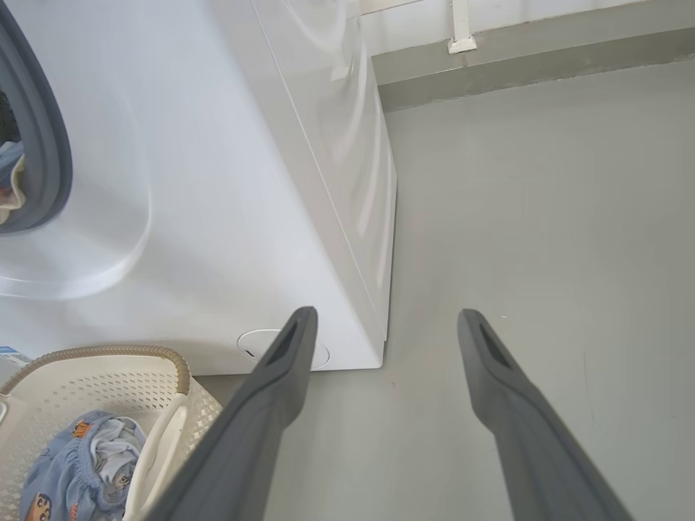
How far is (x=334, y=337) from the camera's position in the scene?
0.40 metres

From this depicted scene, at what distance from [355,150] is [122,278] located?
0.27m

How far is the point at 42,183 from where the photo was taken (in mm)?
289

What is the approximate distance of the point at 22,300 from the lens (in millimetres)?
407

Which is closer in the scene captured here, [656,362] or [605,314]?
[656,362]

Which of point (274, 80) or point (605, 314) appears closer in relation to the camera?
point (274, 80)

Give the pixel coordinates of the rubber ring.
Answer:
[51,145]

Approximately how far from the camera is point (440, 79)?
80.6cm

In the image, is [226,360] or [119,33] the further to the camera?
[226,360]

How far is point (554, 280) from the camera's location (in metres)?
0.46

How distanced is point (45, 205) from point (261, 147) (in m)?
0.22

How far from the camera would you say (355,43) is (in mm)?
436

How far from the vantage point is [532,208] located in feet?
1.80

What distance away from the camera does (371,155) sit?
18.87 inches

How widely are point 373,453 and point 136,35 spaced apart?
41.7cm

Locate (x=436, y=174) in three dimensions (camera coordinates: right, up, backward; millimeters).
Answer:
(172, 168, -675)

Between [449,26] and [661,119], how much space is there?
1.752 feet

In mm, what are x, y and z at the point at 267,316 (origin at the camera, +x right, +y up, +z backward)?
(-83, -58, -380)
